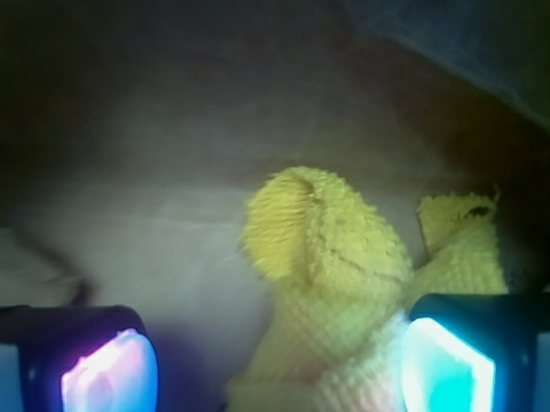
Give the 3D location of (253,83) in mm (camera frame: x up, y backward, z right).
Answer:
(33, -88, -6)

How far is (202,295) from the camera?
94 mm

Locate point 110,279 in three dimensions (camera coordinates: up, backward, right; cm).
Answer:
(-2.1, -9.0, -4.7)

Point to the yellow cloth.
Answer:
[329, 299]

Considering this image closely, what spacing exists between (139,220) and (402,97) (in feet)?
0.273

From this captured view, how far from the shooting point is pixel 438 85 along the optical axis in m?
0.082

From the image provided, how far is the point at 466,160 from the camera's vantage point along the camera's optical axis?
0.093 meters

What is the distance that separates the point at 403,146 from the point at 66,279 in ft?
0.341

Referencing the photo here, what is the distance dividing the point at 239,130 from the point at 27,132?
0.061 metres

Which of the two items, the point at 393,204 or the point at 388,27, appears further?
the point at 393,204

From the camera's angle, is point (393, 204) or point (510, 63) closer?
point (510, 63)

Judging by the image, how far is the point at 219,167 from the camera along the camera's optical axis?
98 mm

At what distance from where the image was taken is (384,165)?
0.096 meters

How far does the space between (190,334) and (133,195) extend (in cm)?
4.5

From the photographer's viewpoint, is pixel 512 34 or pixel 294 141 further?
pixel 294 141

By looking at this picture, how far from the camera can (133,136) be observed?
0.305 ft

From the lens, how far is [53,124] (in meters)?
0.088

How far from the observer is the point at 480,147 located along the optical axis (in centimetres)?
9.2
